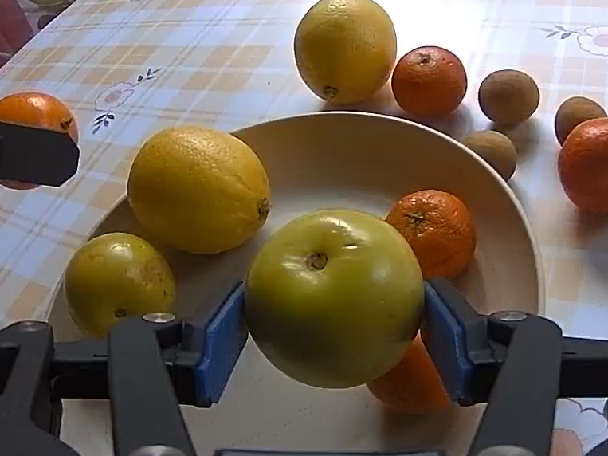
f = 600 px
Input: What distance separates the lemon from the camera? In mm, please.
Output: 230mm
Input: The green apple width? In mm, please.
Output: 39mm
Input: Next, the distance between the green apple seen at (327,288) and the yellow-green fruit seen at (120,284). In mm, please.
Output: 120mm
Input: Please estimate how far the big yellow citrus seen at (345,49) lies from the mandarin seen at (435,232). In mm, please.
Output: 118mm
